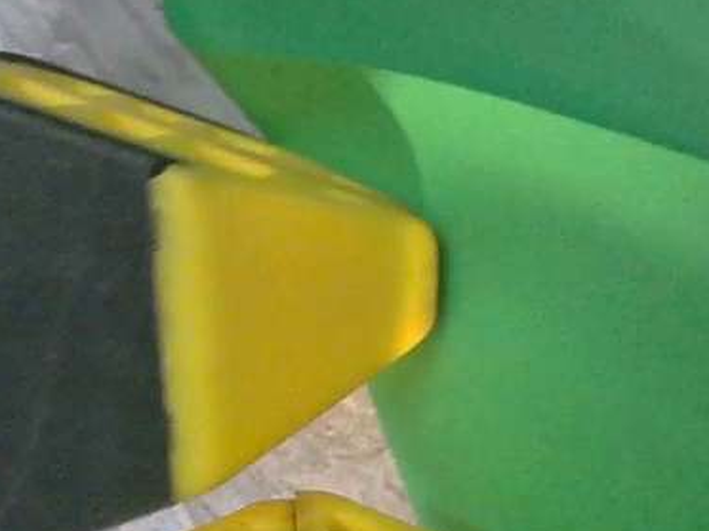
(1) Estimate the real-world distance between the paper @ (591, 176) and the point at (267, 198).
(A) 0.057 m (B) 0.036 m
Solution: (B)
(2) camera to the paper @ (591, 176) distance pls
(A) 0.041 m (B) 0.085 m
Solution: (B)
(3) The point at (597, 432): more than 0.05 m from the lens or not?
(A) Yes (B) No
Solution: (A)
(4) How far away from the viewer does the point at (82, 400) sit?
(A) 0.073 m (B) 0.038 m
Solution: (A)
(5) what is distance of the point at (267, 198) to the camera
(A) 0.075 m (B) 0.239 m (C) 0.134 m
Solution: (A)
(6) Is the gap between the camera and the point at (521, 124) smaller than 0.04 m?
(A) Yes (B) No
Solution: (B)
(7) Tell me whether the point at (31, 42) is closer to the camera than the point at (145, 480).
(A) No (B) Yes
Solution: (A)
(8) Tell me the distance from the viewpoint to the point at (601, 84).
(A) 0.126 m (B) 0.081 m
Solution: (B)
